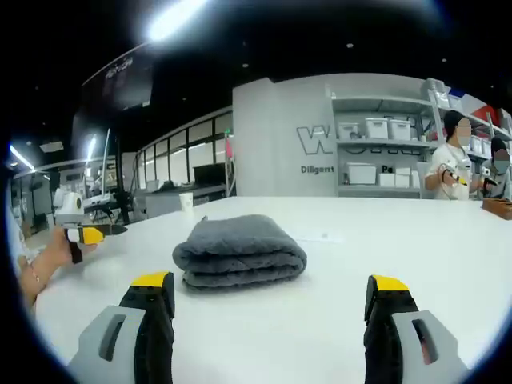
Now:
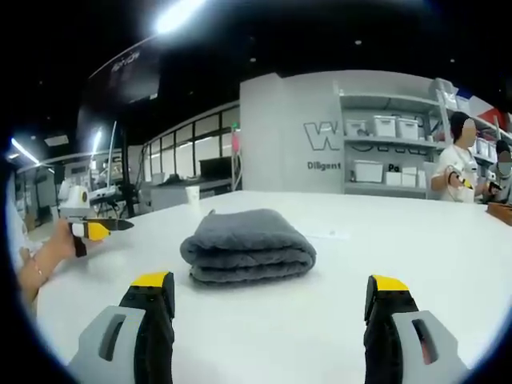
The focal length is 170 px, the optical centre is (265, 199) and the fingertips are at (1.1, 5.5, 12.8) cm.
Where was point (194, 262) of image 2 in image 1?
[186, 268]
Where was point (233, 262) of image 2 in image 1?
[224, 266]
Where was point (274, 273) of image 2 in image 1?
[264, 277]
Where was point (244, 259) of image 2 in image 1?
[235, 264]
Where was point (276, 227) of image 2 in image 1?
[267, 232]
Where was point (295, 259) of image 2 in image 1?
[286, 263]
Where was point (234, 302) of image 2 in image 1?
[226, 306]
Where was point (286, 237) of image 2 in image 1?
[276, 241]
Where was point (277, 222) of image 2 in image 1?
[268, 227]
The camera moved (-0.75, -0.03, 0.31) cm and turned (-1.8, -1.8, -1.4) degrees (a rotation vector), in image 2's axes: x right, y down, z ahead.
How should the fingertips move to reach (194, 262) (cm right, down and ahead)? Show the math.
In image 1: (186, 268)
Lens distortion: too large to triangulate
Depth ≈ 19.6 cm
Right of the camera ≈ -9.3 cm
Down from the camera ≈ 8.2 cm
Offset = (right, down, depth) − fingertips = (-9.3, 8.2, 19.6) − (1.1, 5.5, 12.8) = (-10.4, 2.7, 6.8) cm
Between the fingers? no
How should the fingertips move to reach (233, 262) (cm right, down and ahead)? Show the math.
In image 1: (224, 266)
Lens distortion: small
Corrected for the turn = (224, 266) rotated by (1.8, 1.8, 1.4) degrees = (229, 259)
Parallax in x = 229 − 233 = -4 px, too small to triangulate
Depth ≈ 20.4 cm
Right of the camera ≈ -4.1 cm
Down from the camera ≈ 8.0 cm
Offset = (right, down, depth) − fingertips = (-4.1, 8.0, 20.4) − (1.1, 5.5, 12.8) = (-5.2, 2.5, 7.6) cm
Between the fingers? no
